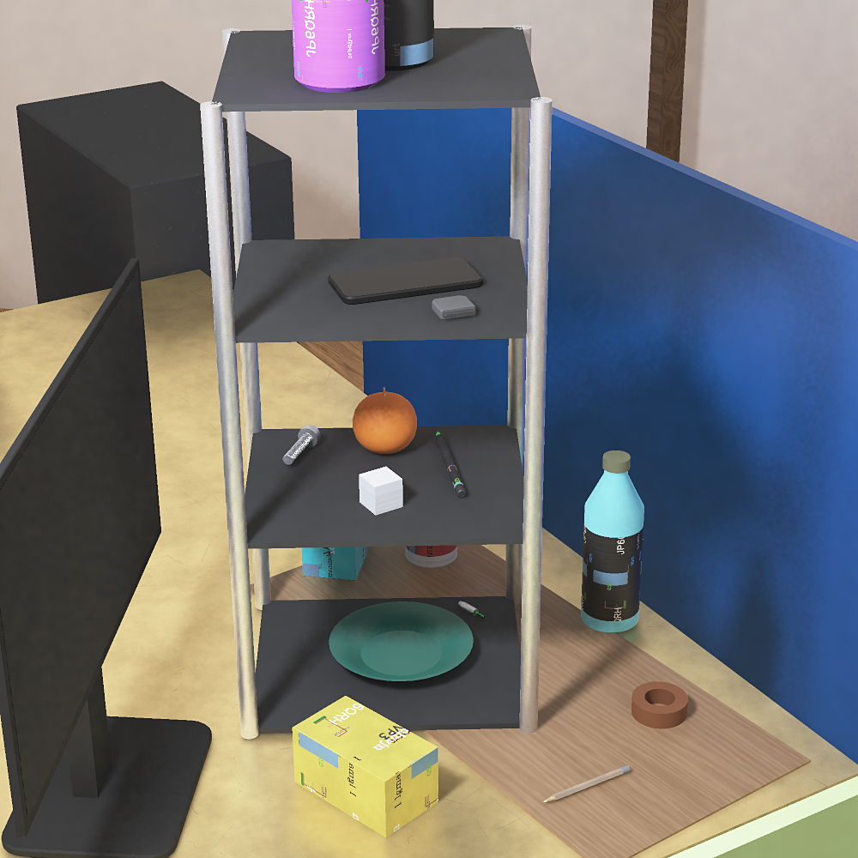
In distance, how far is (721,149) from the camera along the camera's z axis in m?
4.423

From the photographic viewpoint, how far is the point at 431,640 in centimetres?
207.1

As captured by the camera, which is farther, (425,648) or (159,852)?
(425,648)

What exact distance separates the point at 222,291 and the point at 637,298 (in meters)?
0.994

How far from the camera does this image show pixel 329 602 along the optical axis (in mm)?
2150

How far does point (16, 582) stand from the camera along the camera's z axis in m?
1.511

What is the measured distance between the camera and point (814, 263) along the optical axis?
87.99 inches

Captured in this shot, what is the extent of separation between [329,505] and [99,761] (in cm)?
34.1

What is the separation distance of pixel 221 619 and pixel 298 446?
272 mm

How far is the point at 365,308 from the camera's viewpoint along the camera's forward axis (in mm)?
1790

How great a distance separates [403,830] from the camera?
70.82 inches

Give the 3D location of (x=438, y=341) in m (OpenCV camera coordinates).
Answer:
(0.015, -0.147, 3.101)

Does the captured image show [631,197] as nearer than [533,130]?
No

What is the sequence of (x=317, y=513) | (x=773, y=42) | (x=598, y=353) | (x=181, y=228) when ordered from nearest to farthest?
(x=317, y=513)
(x=598, y=353)
(x=181, y=228)
(x=773, y=42)

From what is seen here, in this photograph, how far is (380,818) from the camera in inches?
70.20

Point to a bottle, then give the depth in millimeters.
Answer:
(613, 549), 2053 millimeters

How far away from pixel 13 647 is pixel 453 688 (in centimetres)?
61.6

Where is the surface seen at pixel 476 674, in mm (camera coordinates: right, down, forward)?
(52, 267, 2018)
